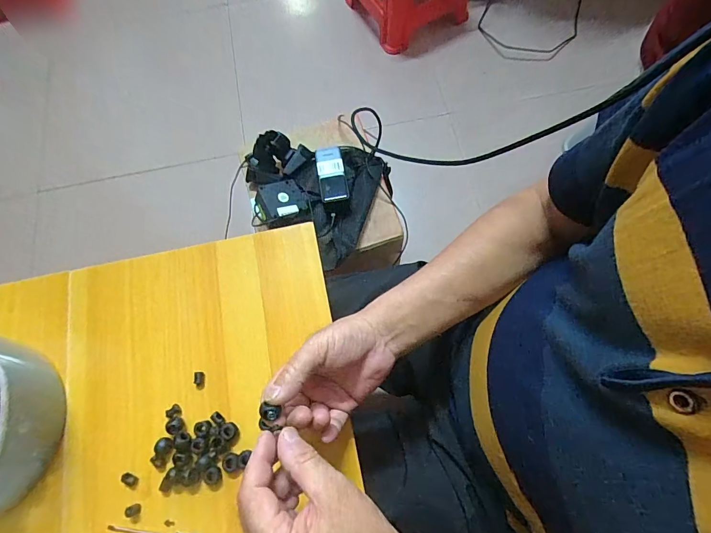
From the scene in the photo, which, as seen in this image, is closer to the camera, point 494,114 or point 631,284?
point 631,284

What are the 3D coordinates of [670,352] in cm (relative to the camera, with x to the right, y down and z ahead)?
(16.1, 4.4, 19.5)

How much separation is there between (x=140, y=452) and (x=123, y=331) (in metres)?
0.139

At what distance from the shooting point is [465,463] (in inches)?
17.38

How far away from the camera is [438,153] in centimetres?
133.8

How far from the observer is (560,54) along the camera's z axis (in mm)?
1320

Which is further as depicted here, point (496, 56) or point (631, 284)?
point (496, 56)

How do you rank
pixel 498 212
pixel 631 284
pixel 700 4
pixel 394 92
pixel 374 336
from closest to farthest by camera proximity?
pixel 631 284 < pixel 374 336 < pixel 498 212 < pixel 700 4 < pixel 394 92

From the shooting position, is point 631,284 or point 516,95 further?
point 516,95

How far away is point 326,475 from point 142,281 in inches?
13.26

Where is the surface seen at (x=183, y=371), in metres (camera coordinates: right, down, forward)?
(-0.195, 0.119, 0.432)

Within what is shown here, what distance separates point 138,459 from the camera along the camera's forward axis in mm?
400

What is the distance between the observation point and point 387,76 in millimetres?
1278

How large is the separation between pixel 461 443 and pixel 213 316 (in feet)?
1.086

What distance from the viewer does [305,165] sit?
0.796 meters

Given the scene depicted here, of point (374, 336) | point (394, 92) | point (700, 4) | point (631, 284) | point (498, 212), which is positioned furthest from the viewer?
point (394, 92)

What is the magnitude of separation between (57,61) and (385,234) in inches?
40.11

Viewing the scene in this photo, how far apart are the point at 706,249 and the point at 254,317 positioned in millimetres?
400

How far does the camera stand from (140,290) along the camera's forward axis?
0.465 m

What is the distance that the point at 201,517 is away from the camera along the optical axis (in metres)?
0.381

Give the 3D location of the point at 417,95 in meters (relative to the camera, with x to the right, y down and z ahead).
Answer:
(0.195, -0.538, 1.201)

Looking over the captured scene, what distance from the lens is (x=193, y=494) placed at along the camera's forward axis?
0.388 m

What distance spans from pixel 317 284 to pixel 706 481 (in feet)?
1.171
